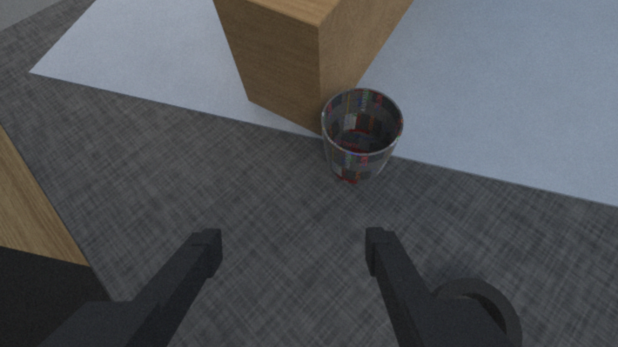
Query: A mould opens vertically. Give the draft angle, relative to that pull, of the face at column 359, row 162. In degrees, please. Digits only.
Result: 3
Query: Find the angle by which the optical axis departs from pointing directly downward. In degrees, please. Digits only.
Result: 24
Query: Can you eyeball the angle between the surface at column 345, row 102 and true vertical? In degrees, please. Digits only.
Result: 3
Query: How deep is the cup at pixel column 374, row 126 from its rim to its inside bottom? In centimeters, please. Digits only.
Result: 5.0
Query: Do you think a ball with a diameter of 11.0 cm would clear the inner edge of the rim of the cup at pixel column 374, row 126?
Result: no
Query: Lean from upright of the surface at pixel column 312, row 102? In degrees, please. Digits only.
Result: 0
